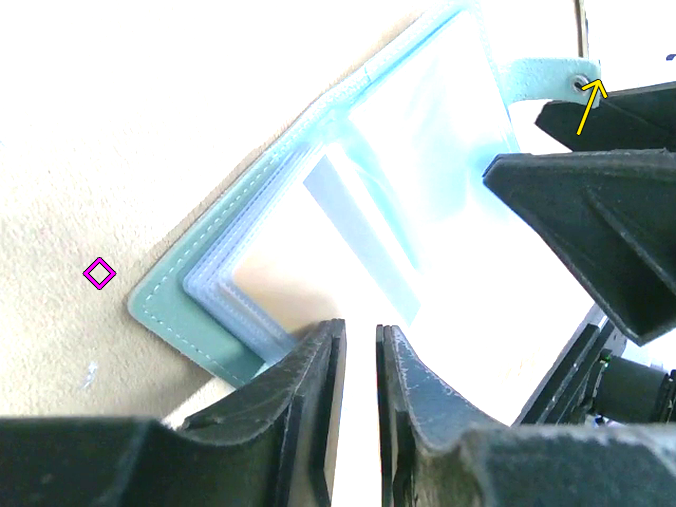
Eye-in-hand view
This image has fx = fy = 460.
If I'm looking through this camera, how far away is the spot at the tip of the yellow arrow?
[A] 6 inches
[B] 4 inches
A
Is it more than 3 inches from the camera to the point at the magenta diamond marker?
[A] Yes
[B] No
A
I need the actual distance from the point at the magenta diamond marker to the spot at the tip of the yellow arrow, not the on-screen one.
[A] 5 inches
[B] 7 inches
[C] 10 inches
B
